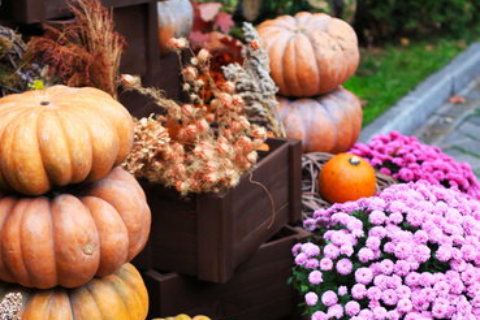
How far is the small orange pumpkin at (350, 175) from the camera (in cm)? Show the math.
Edge pixels: (318, 179), (376, 178)
Real size ≈ 27.1 cm
Size in the image = √((376 − 318)² + (179 − 178)²) = 58 px
Focal length ≈ 920 px
Depth = focal length × real size / size in the image = 920 × 27.1 / 58 = 429.9 cm
